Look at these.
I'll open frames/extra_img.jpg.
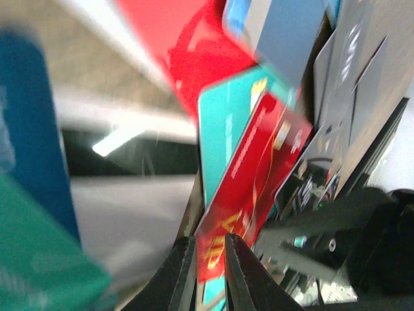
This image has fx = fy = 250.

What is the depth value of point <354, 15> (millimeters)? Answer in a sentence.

Point <354, 15> sits 125 millimeters from the camera.

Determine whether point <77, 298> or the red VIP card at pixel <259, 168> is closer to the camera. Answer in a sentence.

Of the two, point <77, 298> and the red VIP card at pixel <259, 168>, the one nearest the camera is point <77, 298>.

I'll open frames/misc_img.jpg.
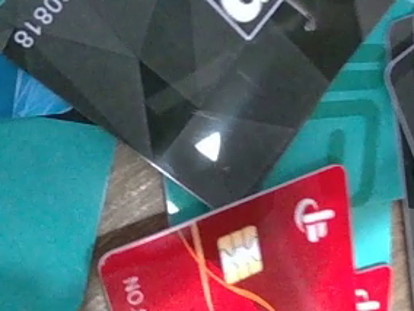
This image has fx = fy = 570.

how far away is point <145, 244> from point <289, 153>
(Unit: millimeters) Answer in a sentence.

Point <289, 153> and point <145, 244> are 34 millimeters apart.

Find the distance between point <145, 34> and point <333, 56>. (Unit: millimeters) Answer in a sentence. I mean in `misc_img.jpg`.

A straight line from point <145, 34> to point <333, 56> would be 38 millimeters long.

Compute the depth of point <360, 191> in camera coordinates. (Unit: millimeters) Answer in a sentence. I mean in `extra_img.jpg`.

From the lens, point <360, 191> is about 148 millimeters away.

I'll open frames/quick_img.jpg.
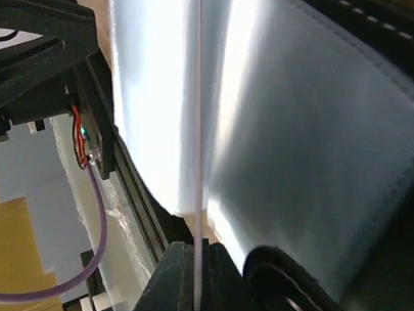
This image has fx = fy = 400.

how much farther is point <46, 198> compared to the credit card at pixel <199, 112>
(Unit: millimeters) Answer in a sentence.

From the camera, point <46, 198> is more distant than the credit card at pixel <199, 112> by 3421 millimeters.

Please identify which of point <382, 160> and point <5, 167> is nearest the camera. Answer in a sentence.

Of the two, point <382, 160> and point <5, 167>, the one nearest the camera is point <382, 160>.

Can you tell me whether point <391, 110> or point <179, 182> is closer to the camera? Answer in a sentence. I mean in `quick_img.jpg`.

Of point <391, 110> and point <179, 182>, the one in front from the camera's view is point <391, 110>.

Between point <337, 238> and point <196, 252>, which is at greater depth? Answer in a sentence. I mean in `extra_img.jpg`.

Of point <337, 238> and point <196, 252>, the camera is farther from point <337, 238>.

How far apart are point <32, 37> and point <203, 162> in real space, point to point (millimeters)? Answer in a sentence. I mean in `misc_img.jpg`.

A straight line from point <32, 37> to point <203, 162> would be 36 millimeters long.

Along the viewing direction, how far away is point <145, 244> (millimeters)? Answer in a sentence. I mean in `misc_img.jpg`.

The depth at point <145, 244> is 105 millimeters.

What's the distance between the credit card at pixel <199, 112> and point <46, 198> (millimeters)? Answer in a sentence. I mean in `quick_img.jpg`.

distance from the credit card at pixel <199, 112> to point <46, 198> is roughly 3729 millimeters

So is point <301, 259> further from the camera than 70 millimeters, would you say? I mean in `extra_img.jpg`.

yes

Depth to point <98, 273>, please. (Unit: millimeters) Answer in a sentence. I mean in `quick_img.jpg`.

From the look of it, point <98, 273> is 760 millimeters from the camera.

